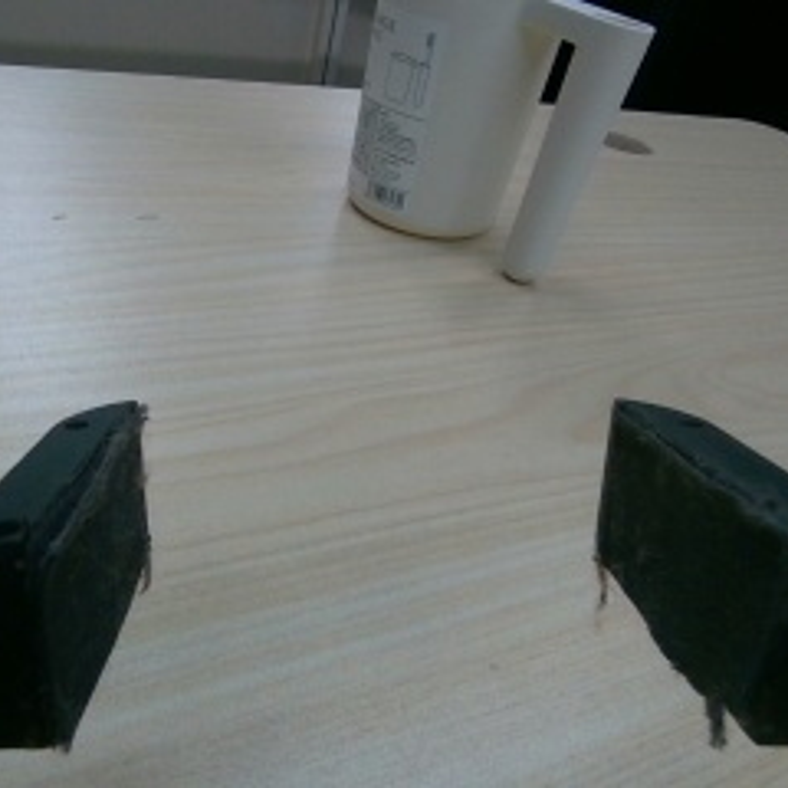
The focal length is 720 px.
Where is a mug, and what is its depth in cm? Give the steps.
Pixel: (444, 113)
Opposite edges: (370, 62), (593, 159)
Span in the image = √((593 - 370)² + (159 - 62)²) = 243 px
Actual span ≈ 9.4 cm
Depth = focal length · actual span / span in the image = 720 · 9.4 / 243 = 27.9 cm
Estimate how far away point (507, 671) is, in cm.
14.4
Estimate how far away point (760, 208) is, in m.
0.436
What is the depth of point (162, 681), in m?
0.129
